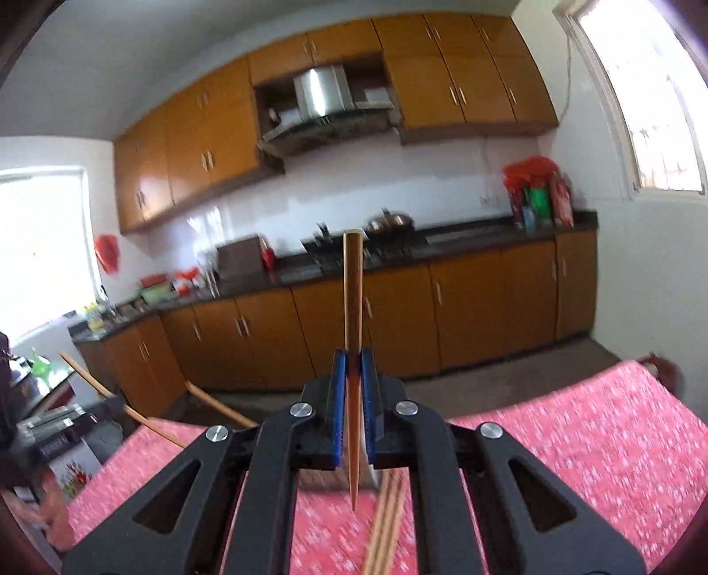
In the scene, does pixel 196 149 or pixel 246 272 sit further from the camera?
pixel 246 272

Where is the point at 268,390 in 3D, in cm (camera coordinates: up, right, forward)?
(-70.1, -58.0, 170.8)

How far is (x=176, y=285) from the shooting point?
6.565 feet

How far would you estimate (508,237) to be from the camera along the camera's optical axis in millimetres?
1349

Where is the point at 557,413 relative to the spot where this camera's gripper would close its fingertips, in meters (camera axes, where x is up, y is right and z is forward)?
(-0.187, 0.361, 0.215)

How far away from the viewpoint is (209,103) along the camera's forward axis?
4.666 feet

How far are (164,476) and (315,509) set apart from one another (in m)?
0.37

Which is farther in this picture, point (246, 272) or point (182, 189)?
point (246, 272)

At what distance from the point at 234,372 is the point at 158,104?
2390 millimetres

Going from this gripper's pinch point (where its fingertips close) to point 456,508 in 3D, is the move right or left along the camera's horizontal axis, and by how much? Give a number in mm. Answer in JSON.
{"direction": "right", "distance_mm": 21}

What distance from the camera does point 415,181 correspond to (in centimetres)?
177.6

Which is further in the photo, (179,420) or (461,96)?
(179,420)

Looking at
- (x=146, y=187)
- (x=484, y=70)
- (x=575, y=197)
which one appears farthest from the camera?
(x=146, y=187)

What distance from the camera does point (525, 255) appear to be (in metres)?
1.27

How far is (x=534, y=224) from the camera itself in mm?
1458

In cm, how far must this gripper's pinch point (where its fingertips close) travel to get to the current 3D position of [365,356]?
2.1

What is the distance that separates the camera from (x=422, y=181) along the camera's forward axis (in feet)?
5.81

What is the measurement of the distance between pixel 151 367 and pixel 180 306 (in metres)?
0.50

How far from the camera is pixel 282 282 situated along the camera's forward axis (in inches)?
58.36

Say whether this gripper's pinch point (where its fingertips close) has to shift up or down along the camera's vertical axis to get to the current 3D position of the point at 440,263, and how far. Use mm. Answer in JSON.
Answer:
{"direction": "up", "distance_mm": 157}

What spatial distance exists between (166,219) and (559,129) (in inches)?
126.08

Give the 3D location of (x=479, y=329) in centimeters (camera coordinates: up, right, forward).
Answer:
(-23.5, 70.8, 141.2)

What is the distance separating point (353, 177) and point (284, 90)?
86.1 cm

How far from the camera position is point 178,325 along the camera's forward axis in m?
1.65

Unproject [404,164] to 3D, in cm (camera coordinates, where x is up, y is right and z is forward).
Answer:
(86.3, 35.8, 175.7)

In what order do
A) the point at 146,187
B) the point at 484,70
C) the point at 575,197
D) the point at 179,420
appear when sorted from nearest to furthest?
the point at 484,70
the point at 575,197
the point at 179,420
the point at 146,187

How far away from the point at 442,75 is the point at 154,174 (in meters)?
2.19
